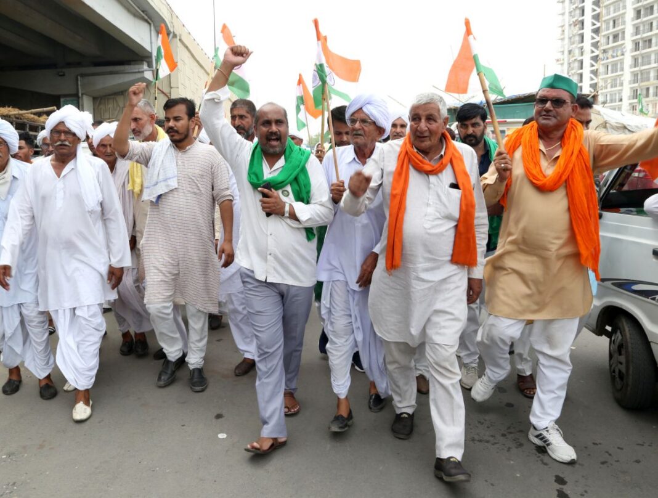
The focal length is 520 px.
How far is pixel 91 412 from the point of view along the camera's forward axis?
3.64 m

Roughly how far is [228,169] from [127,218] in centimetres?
123

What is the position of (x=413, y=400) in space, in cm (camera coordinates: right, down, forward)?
(53, 96, 329)

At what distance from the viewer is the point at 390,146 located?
3.04 meters

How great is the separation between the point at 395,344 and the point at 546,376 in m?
0.92

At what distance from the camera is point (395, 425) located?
10.7 feet

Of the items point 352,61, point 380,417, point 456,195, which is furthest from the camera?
point 352,61

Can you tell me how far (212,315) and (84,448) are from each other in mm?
2698

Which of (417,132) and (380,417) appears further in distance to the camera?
(380,417)

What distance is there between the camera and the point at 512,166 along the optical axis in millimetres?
3223

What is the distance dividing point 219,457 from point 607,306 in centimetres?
286

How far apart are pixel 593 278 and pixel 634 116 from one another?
40.6ft

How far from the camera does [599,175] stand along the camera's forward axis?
4.39m

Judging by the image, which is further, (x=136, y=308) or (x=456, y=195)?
(x=136, y=308)

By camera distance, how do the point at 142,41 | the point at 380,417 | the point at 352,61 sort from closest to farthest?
1. the point at 380,417
2. the point at 352,61
3. the point at 142,41

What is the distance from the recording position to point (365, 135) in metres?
3.43

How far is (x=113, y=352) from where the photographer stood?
16.0 feet

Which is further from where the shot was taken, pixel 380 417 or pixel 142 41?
pixel 142 41

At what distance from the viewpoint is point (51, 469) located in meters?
2.94

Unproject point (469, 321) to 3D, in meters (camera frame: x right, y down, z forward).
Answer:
(1.10, 0.57, 4.09)

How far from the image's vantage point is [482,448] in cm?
310

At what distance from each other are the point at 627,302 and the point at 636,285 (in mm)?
167

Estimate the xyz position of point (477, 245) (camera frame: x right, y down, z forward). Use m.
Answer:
(0.84, -0.02, 2.95)
